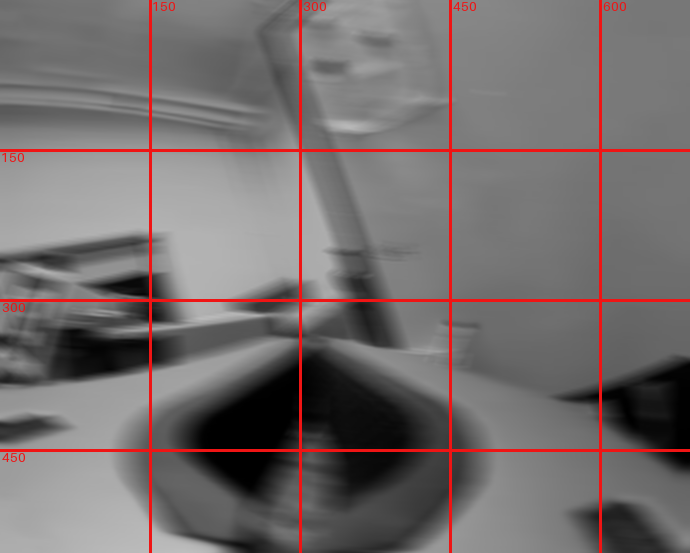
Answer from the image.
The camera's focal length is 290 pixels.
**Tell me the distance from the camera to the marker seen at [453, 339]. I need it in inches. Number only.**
19.1

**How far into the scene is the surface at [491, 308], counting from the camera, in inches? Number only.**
17.8

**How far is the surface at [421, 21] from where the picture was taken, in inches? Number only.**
13.7

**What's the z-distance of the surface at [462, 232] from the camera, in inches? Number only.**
17.3

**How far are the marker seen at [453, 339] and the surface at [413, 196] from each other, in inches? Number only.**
9.8

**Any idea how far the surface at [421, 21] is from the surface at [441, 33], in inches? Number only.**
1.7

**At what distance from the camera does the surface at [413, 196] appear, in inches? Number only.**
18.1

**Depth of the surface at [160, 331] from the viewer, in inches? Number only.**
5.3

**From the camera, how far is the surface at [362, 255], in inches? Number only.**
21.1

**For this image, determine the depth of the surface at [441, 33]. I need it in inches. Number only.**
13.5

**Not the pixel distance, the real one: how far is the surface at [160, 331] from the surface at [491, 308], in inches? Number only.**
18.0

